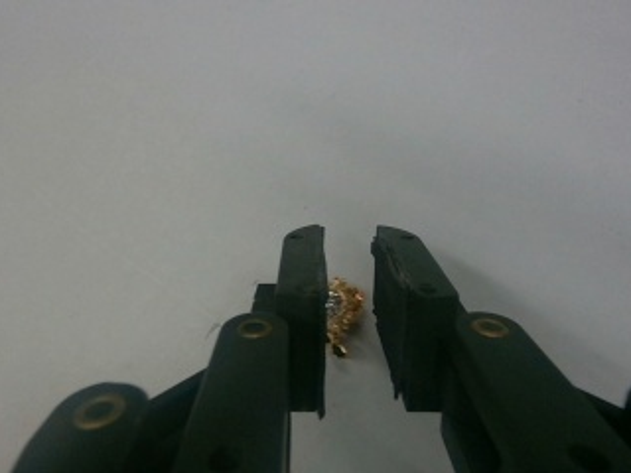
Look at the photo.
Question: Report the depth value at the white desk @ column 91, row 148. Tell me briefly.
Answer: Around 6.5 in.

Question: In terms of distance to the camera, which is greater: the surface at column 251, row 85 or the surface at column 470, row 154? Tell me briefly.
Answer: The surface at column 251, row 85, it's more distant.

